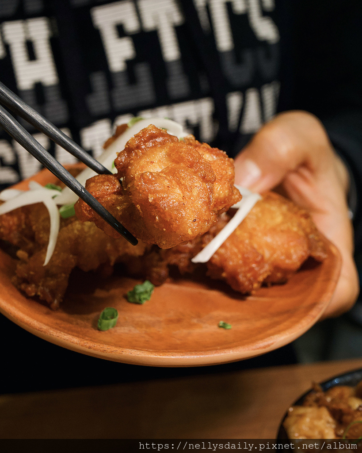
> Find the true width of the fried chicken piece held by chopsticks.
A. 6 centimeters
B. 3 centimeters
A
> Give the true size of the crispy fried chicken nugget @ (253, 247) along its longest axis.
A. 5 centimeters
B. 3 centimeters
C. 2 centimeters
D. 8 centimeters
D
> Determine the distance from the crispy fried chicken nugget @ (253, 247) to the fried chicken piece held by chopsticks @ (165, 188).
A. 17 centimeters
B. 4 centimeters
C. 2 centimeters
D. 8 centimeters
D
